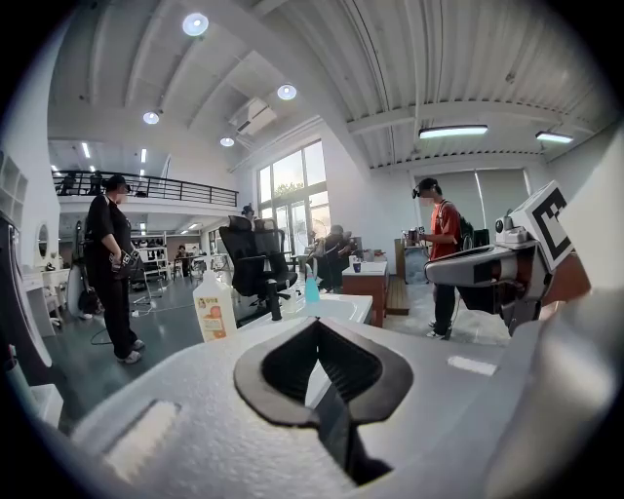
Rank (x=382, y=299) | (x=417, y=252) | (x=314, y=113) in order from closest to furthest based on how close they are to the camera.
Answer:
(x=382, y=299)
(x=417, y=252)
(x=314, y=113)

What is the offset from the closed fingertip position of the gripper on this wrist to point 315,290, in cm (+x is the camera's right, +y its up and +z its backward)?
(0.1, -19.2, -67.6)

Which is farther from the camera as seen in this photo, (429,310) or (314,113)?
(314,113)

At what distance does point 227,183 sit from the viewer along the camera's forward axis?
5622mm

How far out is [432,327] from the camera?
1331 mm

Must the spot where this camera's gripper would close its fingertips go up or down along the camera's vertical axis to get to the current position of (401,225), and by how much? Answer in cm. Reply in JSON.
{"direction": "up", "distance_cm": 56.1}

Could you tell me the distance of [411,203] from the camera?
3144mm

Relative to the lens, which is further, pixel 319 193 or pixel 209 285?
pixel 319 193

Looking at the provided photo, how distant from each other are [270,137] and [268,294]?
20.013 ft

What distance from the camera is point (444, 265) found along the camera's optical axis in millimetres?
131

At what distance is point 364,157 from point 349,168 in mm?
1134

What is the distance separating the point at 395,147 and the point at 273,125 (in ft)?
14.81

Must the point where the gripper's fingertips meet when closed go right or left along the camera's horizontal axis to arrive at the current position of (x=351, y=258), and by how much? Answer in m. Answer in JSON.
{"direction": "right", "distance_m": 0.401}

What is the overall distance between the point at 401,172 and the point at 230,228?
3.94m

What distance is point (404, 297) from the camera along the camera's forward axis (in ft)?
6.89

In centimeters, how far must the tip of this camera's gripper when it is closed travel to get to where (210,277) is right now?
39.1

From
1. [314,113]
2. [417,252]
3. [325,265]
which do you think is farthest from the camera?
[314,113]

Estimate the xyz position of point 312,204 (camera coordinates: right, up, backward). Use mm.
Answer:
(-42, 1386, -4736)

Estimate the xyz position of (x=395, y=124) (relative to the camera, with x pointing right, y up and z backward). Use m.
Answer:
(1.162, 1.743, -1.579)

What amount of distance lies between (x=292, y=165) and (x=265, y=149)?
1.22m

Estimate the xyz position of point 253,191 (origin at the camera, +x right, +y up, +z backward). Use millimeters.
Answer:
(-2499, 2256, -5609)

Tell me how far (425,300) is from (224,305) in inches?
109.79

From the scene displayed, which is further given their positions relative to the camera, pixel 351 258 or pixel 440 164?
pixel 440 164

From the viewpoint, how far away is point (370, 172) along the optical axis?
138.54 inches

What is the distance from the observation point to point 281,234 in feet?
5.92

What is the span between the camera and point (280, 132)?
447.2cm

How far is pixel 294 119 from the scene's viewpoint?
13.604 feet
